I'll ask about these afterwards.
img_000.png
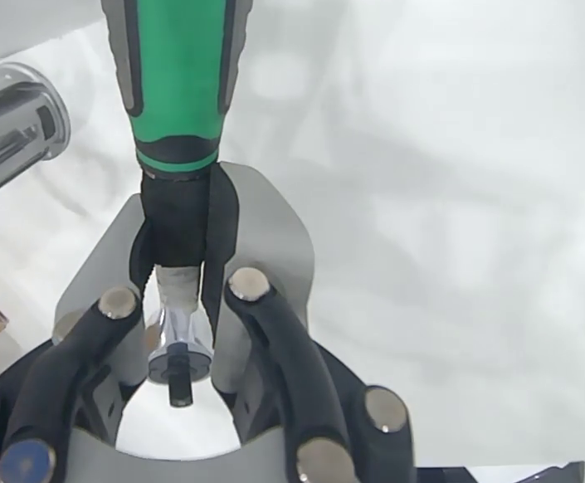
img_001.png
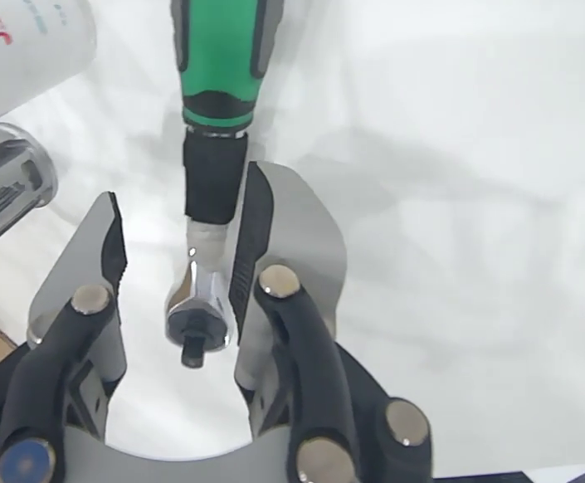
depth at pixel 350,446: 6.8 cm
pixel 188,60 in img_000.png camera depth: 6.6 cm
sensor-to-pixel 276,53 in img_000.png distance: 11.7 cm
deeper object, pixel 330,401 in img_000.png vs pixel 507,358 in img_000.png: Pixel 507,358 in img_000.png
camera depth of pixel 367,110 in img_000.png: 12.5 cm
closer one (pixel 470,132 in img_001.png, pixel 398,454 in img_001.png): Pixel 398,454 in img_001.png
